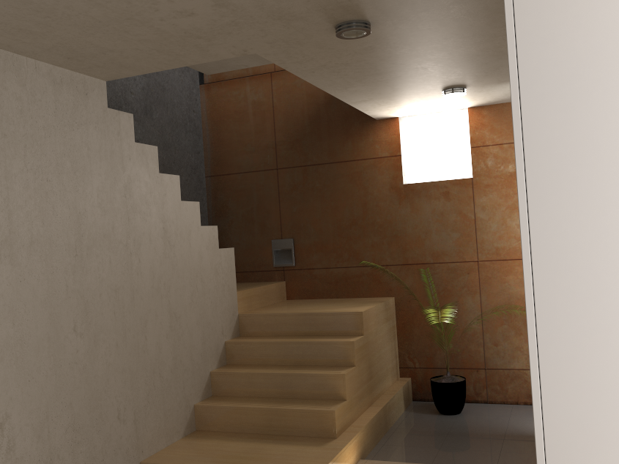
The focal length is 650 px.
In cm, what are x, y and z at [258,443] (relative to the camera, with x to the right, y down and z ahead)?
(-33, 136, 419)

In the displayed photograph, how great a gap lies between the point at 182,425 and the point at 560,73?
3620 millimetres

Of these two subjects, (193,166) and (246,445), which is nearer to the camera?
(246,445)

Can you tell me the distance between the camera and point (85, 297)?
3594mm

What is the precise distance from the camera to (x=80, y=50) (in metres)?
3.25

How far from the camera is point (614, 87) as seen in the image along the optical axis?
1536 mm

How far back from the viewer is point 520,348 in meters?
5.44

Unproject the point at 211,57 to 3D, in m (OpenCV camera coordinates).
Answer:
(-0.54, -0.95, 3.54)

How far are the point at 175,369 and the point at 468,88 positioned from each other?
2909 mm

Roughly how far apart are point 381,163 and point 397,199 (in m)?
0.36

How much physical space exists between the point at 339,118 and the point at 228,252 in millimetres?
1718

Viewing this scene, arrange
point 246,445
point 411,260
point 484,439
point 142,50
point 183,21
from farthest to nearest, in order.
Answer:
point 411,260 → point 484,439 → point 246,445 → point 142,50 → point 183,21

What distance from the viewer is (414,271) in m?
5.75

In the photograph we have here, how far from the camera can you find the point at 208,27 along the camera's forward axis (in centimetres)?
304

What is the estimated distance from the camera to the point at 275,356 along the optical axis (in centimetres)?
488

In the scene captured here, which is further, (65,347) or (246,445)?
(246,445)

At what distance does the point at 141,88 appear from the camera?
5570 mm

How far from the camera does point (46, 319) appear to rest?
10.9 feet

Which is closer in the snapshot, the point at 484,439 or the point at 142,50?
the point at 142,50

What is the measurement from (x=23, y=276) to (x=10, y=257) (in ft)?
0.41

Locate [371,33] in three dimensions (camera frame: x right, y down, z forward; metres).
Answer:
(0.31, -1.01, 3.31)

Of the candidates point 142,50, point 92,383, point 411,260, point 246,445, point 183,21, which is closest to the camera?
point 183,21

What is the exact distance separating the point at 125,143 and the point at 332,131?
7.98ft
